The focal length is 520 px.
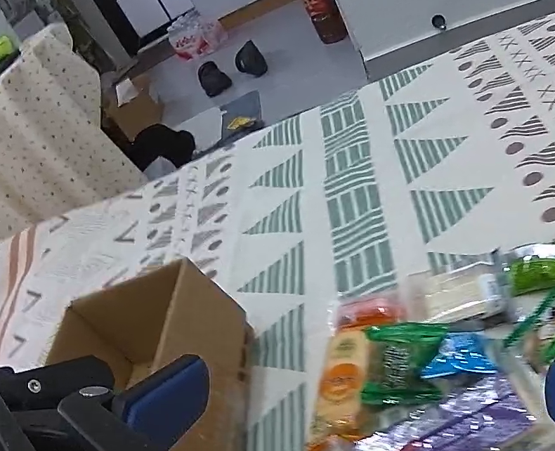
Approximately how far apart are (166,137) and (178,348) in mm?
1531

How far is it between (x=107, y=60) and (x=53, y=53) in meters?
2.497

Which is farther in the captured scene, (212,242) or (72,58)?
(72,58)

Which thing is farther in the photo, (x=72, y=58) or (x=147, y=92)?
(x=147, y=92)

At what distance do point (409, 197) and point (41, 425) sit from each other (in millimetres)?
425

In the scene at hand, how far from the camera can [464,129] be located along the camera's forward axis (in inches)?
19.60

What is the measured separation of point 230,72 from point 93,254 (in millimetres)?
1669

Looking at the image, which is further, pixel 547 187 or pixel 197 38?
pixel 197 38

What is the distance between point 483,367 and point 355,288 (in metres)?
0.159

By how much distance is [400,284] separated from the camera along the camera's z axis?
0.396 metres

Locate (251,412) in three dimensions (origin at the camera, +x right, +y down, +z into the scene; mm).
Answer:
(-24, 144, 392)

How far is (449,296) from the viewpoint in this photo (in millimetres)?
345

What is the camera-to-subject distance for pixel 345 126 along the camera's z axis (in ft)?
2.011

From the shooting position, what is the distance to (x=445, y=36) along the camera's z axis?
1496 millimetres

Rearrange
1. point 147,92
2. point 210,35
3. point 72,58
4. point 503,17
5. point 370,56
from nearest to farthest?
point 72,58, point 503,17, point 370,56, point 147,92, point 210,35

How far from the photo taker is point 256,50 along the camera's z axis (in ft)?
6.842

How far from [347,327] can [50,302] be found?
0.500 meters

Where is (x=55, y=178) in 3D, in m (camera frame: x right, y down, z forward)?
(-0.446, -0.092, 0.975)

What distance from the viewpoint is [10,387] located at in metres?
0.160

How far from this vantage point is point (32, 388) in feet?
0.541

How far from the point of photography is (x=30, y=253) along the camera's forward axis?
828 mm

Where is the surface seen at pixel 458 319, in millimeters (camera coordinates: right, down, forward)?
(120, 63, 333)

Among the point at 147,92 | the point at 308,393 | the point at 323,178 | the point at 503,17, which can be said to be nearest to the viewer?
the point at 308,393
